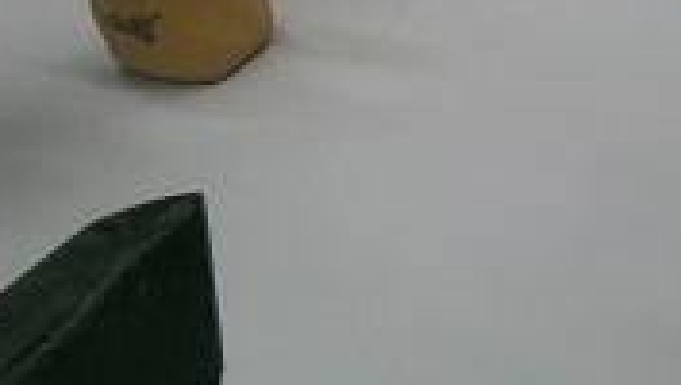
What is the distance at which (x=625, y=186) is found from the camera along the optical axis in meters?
0.30

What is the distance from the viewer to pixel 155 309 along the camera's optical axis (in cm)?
8.4

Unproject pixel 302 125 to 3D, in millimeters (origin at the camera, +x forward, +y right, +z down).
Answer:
(380, -15, -30)

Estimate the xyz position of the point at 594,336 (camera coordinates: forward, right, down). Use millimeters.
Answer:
(246, 77, 44)

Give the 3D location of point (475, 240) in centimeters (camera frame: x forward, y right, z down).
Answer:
(29.3, 4.8, 1.7)

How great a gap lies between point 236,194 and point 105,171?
2.65 inches

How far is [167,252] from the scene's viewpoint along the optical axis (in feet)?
0.28

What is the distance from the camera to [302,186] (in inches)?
13.50

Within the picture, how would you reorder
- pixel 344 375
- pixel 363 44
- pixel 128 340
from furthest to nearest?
pixel 363 44
pixel 344 375
pixel 128 340

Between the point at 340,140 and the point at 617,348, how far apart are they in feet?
0.53

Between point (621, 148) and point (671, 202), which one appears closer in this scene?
point (671, 202)

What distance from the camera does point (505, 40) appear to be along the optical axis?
1.316ft

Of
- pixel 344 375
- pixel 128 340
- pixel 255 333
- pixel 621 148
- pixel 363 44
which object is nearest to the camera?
pixel 128 340

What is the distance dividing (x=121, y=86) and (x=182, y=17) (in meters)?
0.06

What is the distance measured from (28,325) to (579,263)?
226mm

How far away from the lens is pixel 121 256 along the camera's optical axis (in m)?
0.08

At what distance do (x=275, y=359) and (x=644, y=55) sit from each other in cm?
21.6

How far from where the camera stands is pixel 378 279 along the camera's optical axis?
0.951 feet

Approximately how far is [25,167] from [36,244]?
0.06m

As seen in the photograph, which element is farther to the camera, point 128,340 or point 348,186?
point 348,186

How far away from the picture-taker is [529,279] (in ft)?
0.89

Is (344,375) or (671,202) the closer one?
(344,375)

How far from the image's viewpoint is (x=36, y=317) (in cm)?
7.3
